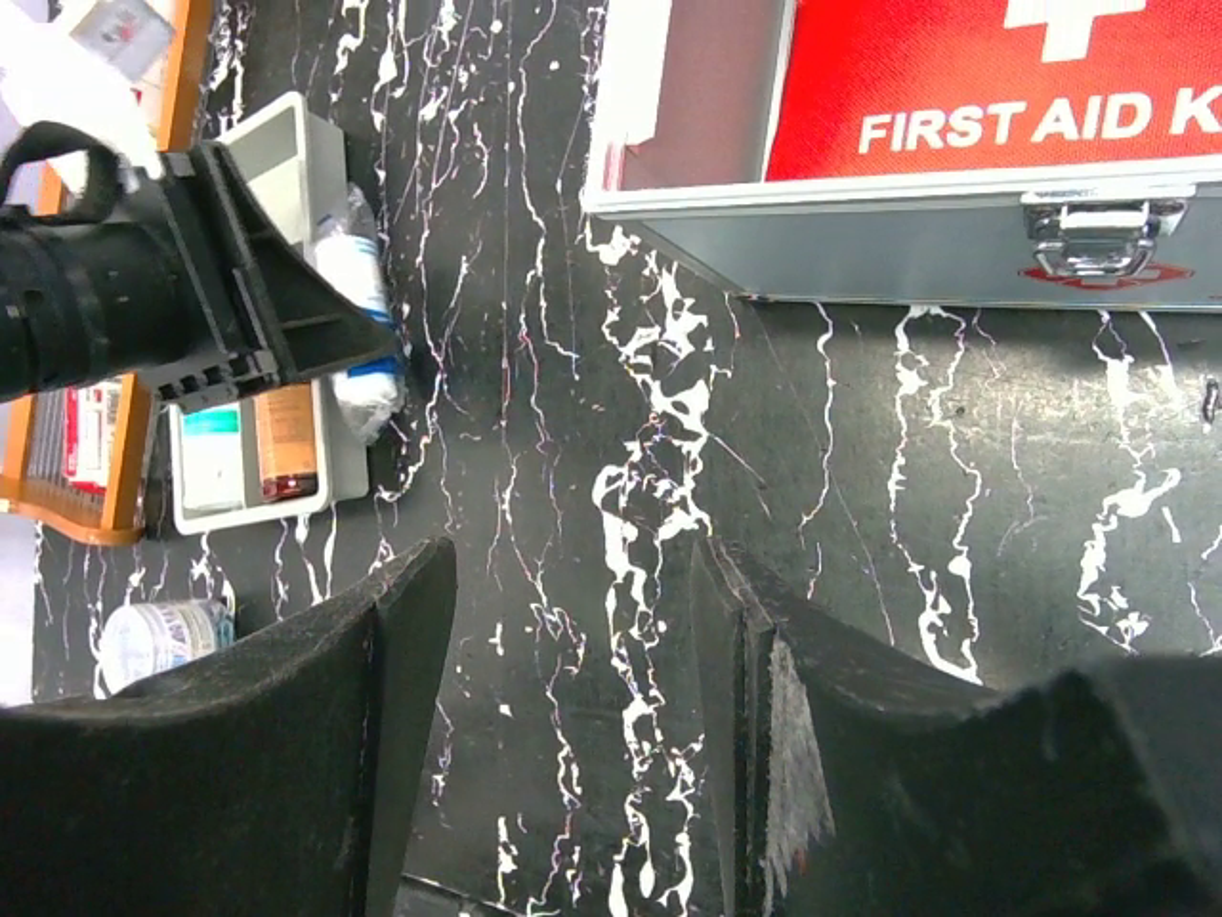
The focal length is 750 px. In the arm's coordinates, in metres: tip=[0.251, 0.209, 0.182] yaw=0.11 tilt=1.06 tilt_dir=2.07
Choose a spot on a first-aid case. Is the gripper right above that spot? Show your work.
First-aid case: pixel (850, 151)
Going straight down, the gripper lands at: (823, 532)
Gap right in the image ~ 0.023 m
Gap up in the image ~ 0.131 m
Image right, in the arm's axes = (cos(yaw), sin(yaw)) = (cos(0.11), sin(0.11)) = (0.994, 0.110)
Image up, in the arm's axes = (-sin(yaw), cos(yaw)) = (-0.110, 0.994)
Move = gap right * image right + gap up * image up = 0.023 * (0.994, 0.110) + 0.131 * (-0.110, 0.994) = (0.008, 0.133) m
New position = tip + move = (0.251, 0.209) + (0.008, 0.133) = (0.259, 0.342) m
Length of the move = sqrt(0.008**2 + 0.133**2) = 0.133 m
Lined up (within 0.02 m)? 0.133 >= 0.02, so no
